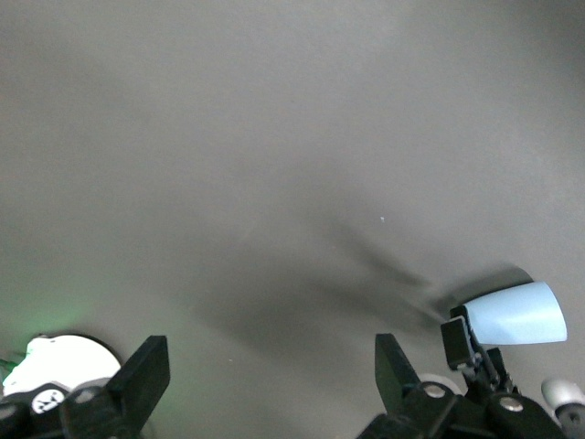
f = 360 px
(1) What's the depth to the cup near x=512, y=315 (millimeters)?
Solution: 454 mm.
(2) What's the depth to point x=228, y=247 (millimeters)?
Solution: 505 mm.
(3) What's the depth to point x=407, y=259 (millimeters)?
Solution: 491 mm.
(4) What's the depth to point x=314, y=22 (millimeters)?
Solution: 385 mm.
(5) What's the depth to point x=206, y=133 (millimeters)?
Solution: 443 mm.
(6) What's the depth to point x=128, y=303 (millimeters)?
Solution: 559 mm.
